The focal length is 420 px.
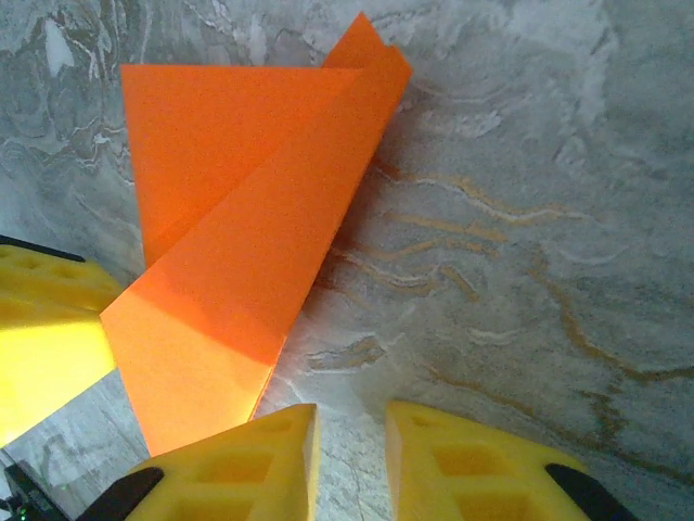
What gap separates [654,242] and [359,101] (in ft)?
0.150

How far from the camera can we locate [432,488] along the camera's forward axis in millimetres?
58

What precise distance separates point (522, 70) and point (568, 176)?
17 millimetres

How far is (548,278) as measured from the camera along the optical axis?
6.6 centimetres

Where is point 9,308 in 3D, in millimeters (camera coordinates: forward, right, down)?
(115, -93, 13)

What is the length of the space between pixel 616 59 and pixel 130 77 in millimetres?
109

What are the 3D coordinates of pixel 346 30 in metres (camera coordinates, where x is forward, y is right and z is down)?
(0.076, 0.000, -0.042)

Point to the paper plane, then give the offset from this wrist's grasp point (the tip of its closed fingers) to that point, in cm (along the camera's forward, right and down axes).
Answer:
[251,217], offset (-1.5, -1.9, -4.3)

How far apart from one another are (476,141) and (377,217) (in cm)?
2.4

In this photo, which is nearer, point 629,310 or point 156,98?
point 629,310

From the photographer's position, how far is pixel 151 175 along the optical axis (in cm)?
11.4

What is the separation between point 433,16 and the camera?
2.62 inches

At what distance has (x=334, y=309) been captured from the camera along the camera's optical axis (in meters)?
0.096

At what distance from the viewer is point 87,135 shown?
0.149 meters

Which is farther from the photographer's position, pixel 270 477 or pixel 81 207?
pixel 81 207

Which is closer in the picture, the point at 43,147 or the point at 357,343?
the point at 357,343

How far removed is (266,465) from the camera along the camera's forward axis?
0.071 meters

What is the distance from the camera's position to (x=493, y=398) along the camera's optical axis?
0.252ft
